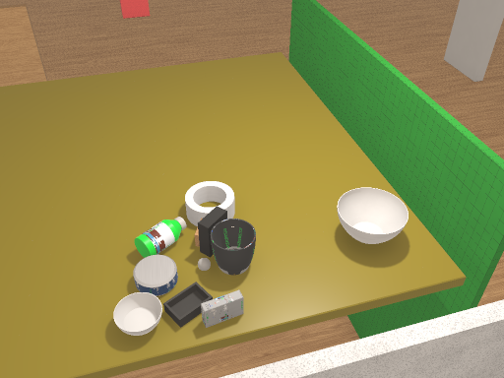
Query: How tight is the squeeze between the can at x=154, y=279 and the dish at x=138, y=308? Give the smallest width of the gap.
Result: 0.6 inches.
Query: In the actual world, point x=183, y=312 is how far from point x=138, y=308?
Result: 3.4 inches.
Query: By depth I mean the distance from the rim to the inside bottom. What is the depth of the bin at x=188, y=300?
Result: 0.7 inches.
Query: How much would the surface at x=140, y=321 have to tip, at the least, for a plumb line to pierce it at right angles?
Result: 0°.
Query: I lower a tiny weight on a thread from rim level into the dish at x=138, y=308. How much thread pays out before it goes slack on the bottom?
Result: 1.1 inches.
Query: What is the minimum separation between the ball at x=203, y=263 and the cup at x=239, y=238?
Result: 0.5 inches.
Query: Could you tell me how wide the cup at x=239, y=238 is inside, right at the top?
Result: 3.4 inches.
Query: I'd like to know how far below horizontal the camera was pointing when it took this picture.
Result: 40°.
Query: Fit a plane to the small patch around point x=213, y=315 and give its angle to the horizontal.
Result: 90°.
